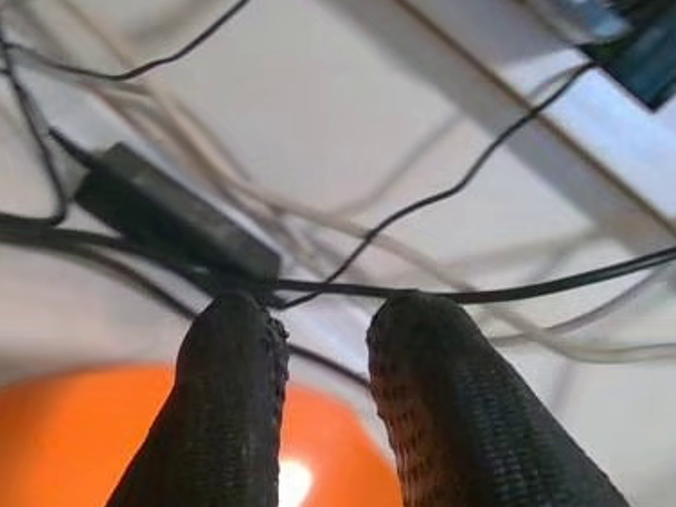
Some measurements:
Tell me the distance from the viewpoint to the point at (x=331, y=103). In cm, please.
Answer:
It's 46.8 centimeters away.
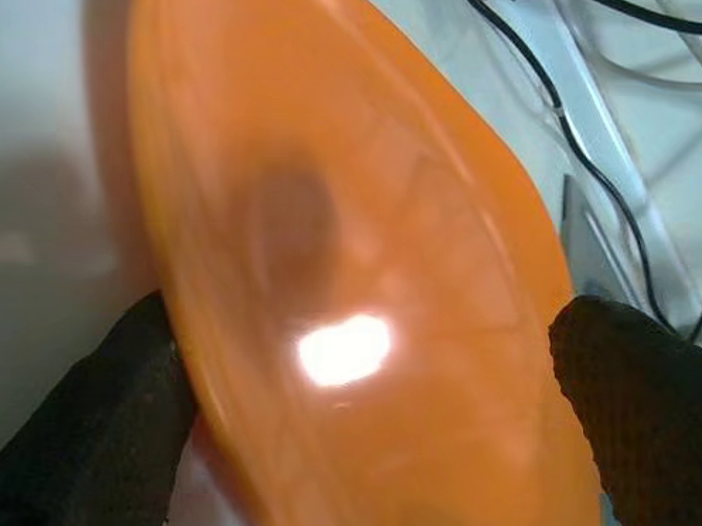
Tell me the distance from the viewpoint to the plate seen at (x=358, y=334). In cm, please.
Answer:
It's 15.5 centimeters away.
